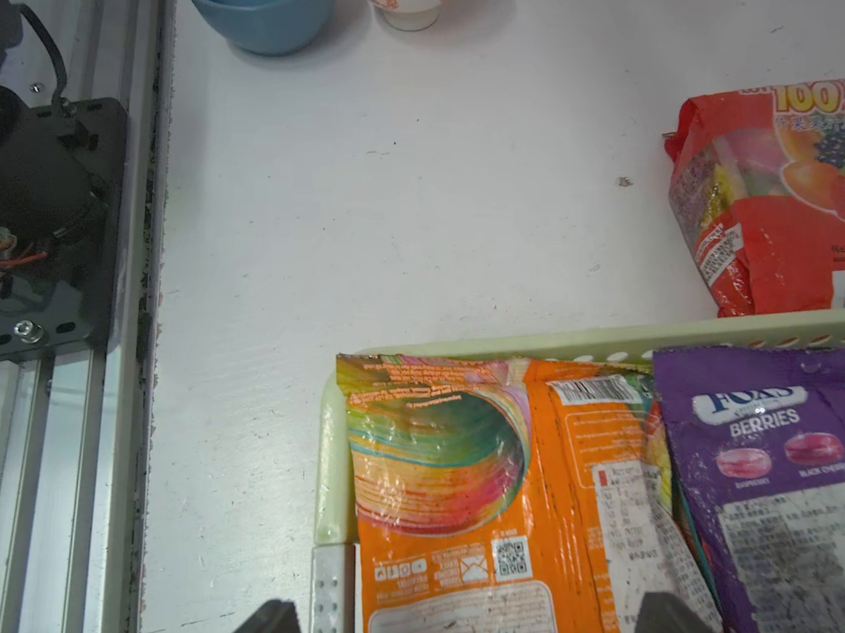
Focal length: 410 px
<question>With 12 o'clock as straight ahead, which is closer to the direction of the purple candy packet @ (844, 500) for a viewer at the camera looking where it looks: 3 o'clock or 9 o'clock?</question>
<answer>3 o'clock</answer>
<question>If the red fruit-printed bag @ (836, 200) slid sideways at a constant speed, which way, left or right, would get it out of the photo sooner?</question>
<answer>right</answer>
<question>In a horizontally flipped print of this photo, which half, right or left, should you tell a friend to check for the purple candy packet @ (844, 500)?</question>
<answer>left</answer>
